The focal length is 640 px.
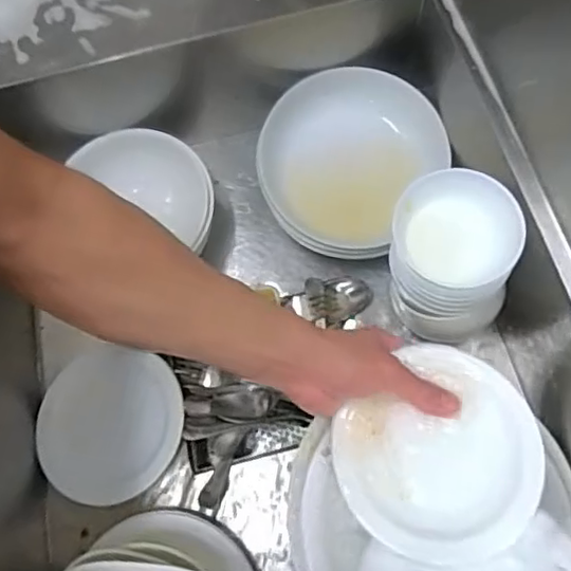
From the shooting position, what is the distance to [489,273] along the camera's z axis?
0.56 metres

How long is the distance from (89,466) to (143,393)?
0.09m

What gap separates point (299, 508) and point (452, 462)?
0.17 meters

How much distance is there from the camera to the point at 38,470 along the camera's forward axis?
701 millimetres

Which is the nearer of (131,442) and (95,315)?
(95,315)

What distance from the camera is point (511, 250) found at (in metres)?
0.54

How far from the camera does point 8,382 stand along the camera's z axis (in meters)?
0.71

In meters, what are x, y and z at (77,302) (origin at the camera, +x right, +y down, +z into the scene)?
(-0.134, 0.009, 0.417)

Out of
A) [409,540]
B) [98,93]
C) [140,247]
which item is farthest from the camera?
[98,93]

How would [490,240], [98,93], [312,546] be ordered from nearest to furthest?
[490,240] < [312,546] < [98,93]

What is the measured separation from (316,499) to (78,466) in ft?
0.82

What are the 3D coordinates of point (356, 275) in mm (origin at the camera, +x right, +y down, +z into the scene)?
(78, -14, 712)

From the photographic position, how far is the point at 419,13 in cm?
64.7

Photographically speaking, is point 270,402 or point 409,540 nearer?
point 409,540

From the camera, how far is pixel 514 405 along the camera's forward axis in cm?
51.8

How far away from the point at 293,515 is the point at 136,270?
0.31 m

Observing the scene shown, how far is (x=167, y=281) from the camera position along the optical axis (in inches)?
17.04

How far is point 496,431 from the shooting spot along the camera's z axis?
0.51 metres

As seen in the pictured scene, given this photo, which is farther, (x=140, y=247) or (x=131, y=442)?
(x=131, y=442)

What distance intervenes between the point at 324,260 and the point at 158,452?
0.27 meters

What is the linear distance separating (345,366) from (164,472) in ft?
0.97

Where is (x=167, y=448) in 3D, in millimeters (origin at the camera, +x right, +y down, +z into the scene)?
(-121, 162, 692)

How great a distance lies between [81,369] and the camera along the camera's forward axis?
2.314 ft
